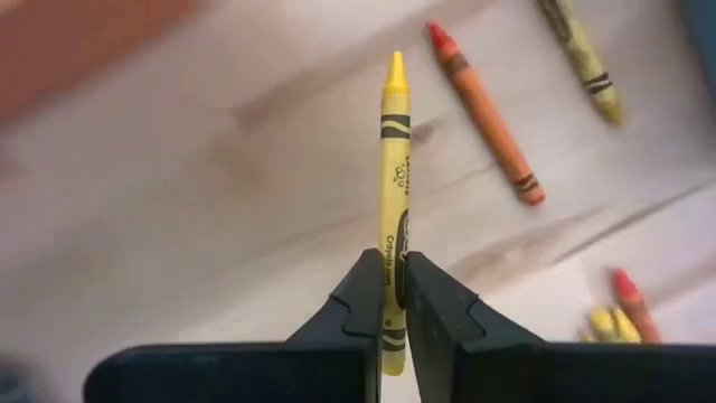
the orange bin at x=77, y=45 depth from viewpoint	0.15 m
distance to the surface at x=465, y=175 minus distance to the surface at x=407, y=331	0.08 m
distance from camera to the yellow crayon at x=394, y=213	0.10 m
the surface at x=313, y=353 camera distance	0.03 m
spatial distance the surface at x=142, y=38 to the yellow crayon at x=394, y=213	0.13 m
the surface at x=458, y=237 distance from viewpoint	0.17 m
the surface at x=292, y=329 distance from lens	0.17 m
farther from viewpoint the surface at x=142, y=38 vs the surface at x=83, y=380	the surface at x=83, y=380
